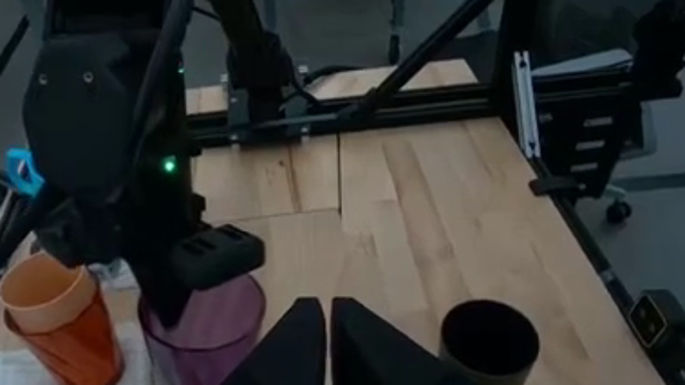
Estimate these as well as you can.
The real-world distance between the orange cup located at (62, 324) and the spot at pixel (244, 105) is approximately 52.0 centimeters.
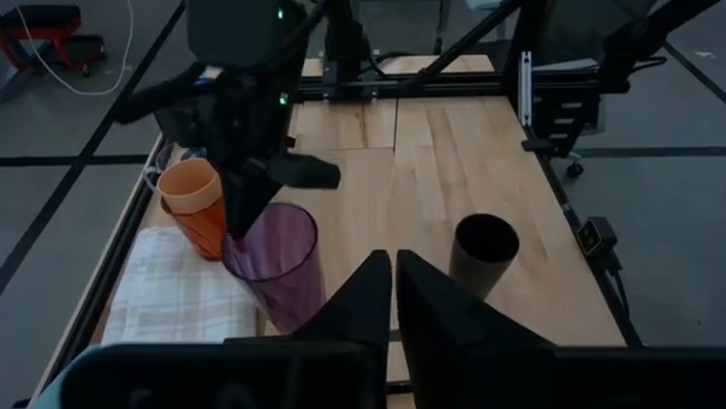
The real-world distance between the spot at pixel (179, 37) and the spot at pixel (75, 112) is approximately 96.7 centimeters.
